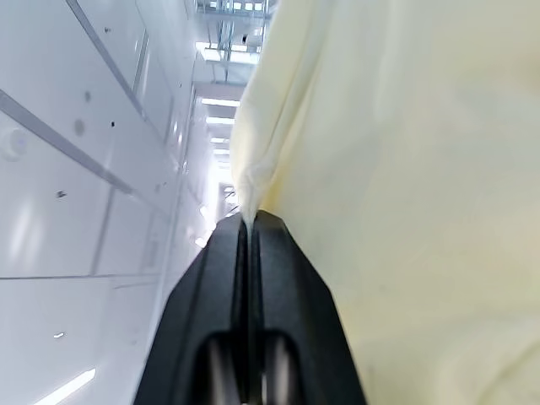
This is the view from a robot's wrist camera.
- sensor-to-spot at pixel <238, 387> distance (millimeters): 59
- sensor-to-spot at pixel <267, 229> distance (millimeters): 75
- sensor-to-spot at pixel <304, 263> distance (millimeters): 67
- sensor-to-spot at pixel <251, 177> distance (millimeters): 89
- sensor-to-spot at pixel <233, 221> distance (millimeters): 79
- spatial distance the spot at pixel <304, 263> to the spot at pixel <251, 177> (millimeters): 37
